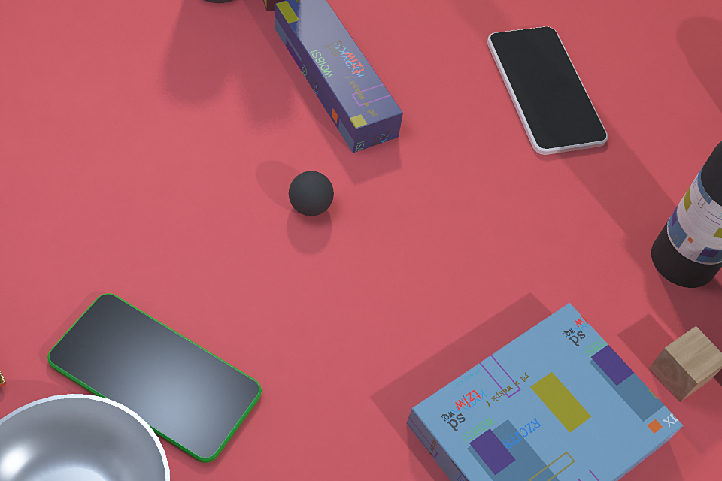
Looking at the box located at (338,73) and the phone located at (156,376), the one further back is the box.
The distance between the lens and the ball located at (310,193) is 0.814 m.
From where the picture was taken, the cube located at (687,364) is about 0.756 m away.
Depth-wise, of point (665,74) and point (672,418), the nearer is point (672,418).
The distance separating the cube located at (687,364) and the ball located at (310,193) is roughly 0.339 m.
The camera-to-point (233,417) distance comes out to 0.726 m.
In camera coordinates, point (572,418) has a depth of 0.726 m.
